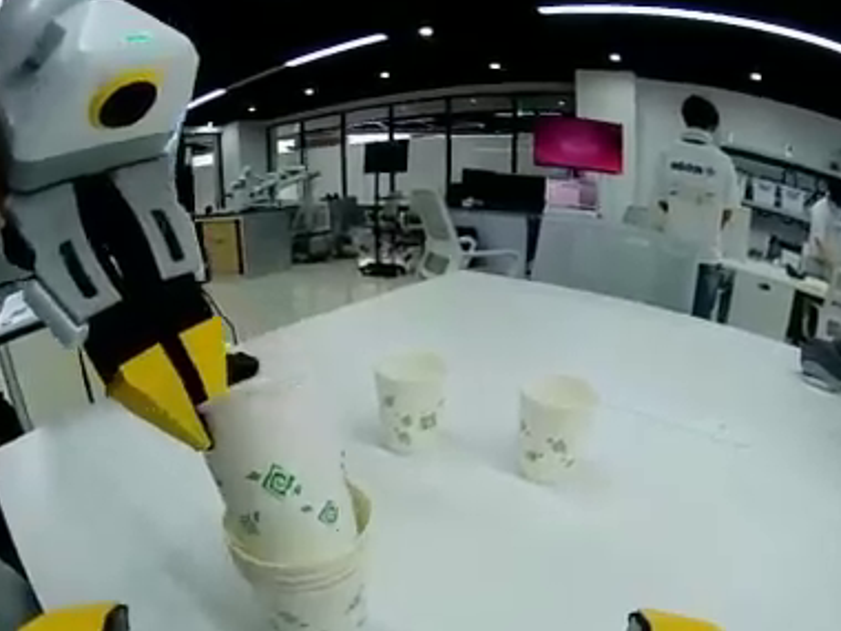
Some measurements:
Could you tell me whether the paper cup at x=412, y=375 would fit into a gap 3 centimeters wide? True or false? false
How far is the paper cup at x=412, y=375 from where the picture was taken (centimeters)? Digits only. 44.0
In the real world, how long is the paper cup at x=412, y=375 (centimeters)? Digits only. 9.7
